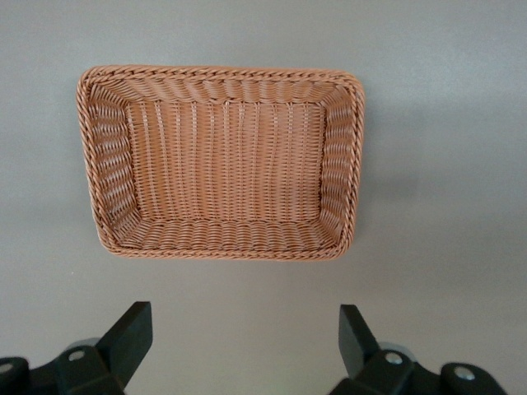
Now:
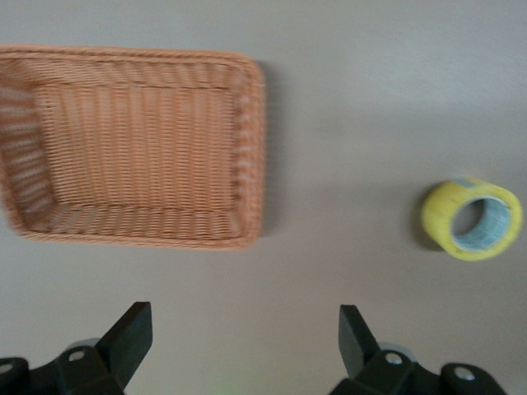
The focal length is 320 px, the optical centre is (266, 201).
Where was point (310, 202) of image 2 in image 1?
[389, 211]
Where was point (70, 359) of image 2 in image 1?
on the gripper
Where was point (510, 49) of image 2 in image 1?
out of view
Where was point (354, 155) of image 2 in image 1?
[434, 165]
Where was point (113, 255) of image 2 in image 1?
[191, 268]
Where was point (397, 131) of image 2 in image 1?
[476, 140]
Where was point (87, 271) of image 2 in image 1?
[164, 285]
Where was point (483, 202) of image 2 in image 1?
out of view
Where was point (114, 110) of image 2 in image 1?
[203, 126]
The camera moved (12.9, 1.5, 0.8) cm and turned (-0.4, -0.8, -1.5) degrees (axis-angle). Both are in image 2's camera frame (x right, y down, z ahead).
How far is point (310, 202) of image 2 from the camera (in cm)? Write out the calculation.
In image 1: (389, 211)
Lens distortion: small
Corrected for the turn = (389, 211) rotated by (0.4, 0.8, 1.5) degrees = (394, 212)
Disparity in x = 394 - 310 = 84 px
Pixels from centre = 394 - 266 = 128 px
Depth = (focal length * move right - pixels from centre * move ahead) / disparity = (320 * 12.9 - 128 * 0.8) / 84 = (4128 - 102.4) / 84 = 4025.6 / 84 = 47.9 cm
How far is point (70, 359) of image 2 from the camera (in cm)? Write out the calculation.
In image 1: it moves with the camera, so can't triangulate
Estimated depth ~ 10.3 cm
